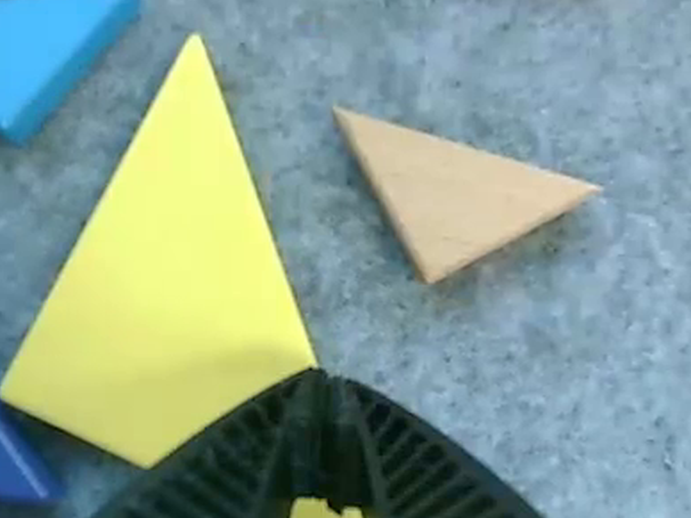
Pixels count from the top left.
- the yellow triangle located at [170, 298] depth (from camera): 13 cm
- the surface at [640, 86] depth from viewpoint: 15 cm
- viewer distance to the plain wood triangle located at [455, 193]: 13 cm
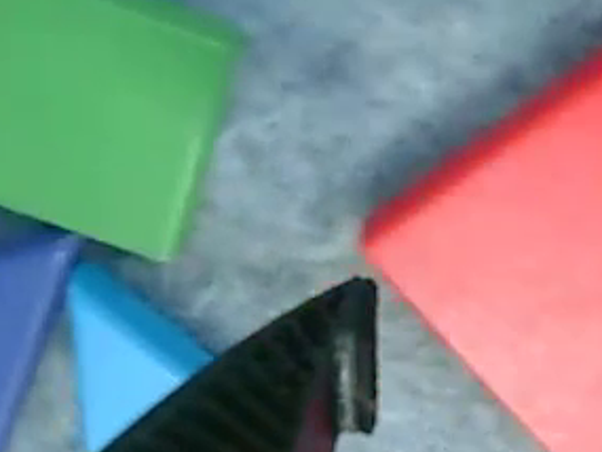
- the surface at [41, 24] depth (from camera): 13 cm
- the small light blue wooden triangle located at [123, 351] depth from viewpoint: 15 cm
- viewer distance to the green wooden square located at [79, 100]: 13 cm
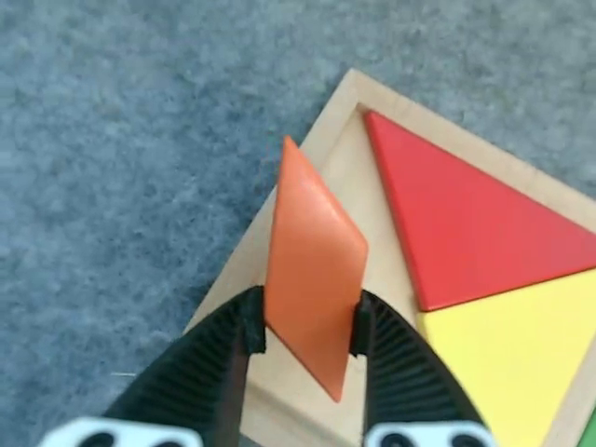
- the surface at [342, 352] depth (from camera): 12 cm
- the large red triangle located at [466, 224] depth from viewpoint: 14 cm
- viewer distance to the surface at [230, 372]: 9 cm
